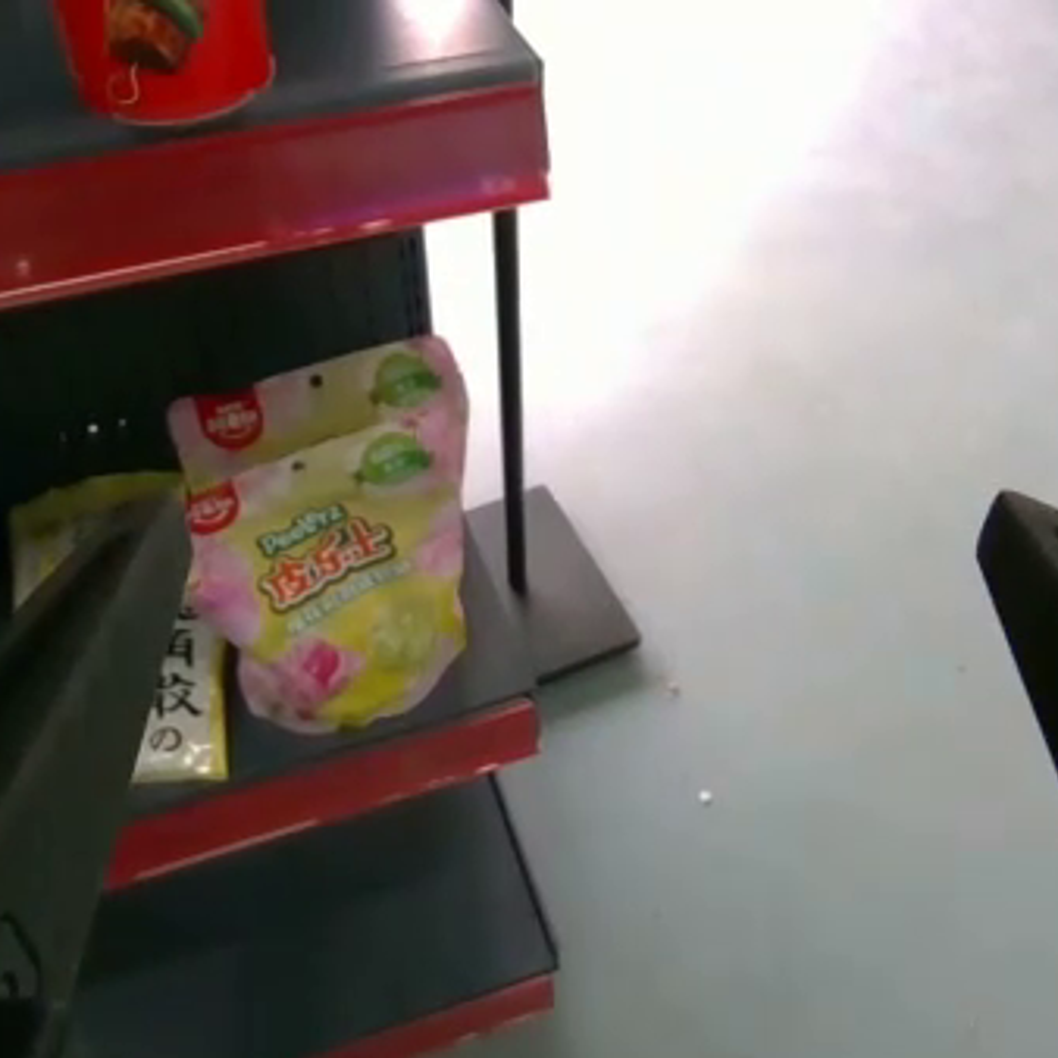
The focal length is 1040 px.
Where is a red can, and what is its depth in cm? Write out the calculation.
Location: (173, 64)
Opposite edges: (70, 62), (273, 62)
Size in pixels = 273 - 70 = 203 px
Physical size ≈ 6.3 cm
Depth = focal length × physical size / size in pixels = 1040 × 6.3 / 203 = 32.3 cm
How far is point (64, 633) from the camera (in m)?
0.101
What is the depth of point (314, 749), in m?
0.672
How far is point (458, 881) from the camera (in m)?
1.032
